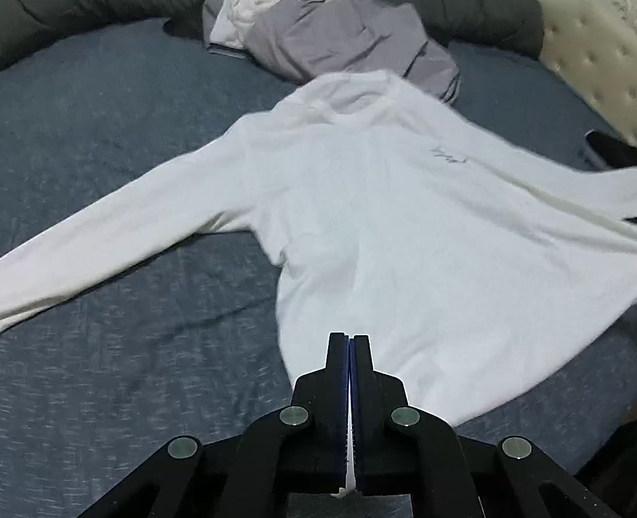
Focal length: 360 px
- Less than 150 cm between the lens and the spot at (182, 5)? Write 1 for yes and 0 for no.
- 1
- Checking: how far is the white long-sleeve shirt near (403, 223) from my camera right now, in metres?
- Its depth is about 0.442 m.
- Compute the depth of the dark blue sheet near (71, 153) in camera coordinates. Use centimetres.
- 40.9 cm, roughly.
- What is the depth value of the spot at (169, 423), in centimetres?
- Looks like 26.6 cm.
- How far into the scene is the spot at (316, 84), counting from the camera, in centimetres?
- Depth: 54.5 cm.
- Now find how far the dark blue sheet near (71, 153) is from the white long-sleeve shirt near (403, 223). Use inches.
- Best guess: 18.7 in.
